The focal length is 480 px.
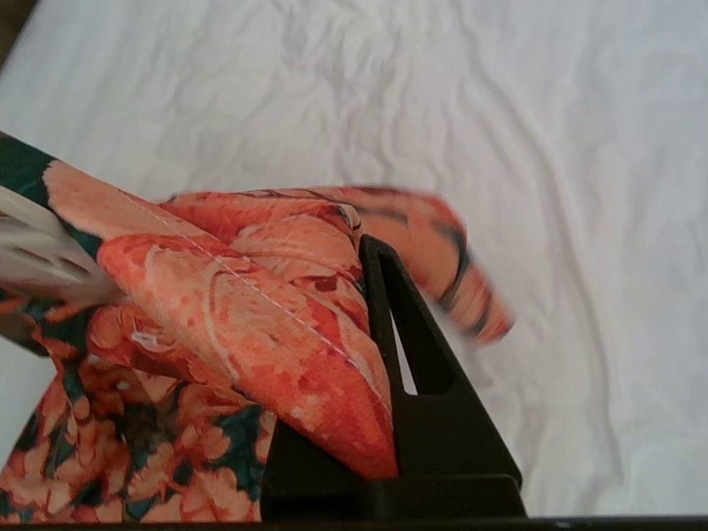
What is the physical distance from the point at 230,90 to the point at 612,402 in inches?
21.72

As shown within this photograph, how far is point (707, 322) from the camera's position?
44.2cm

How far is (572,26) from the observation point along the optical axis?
539 millimetres

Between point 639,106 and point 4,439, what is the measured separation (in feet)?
2.631

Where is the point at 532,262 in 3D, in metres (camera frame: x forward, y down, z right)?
(0.482, -0.003, 0.174)

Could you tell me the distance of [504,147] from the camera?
0.517 m

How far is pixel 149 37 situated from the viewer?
64.8cm

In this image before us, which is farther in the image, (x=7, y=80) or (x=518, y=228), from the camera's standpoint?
(x=7, y=80)

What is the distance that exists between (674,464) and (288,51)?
0.601 metres

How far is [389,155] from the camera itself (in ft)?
1.772

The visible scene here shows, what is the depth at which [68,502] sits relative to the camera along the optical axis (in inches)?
18.79

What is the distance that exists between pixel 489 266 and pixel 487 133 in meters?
0.150

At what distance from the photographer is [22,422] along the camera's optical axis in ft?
1.727

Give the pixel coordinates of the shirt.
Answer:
(227, 294)

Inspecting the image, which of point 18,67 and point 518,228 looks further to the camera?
point 18,67

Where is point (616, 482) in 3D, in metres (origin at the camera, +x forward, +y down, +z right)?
(0.421, 0.188, 0.225)

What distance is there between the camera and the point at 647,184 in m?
0.481
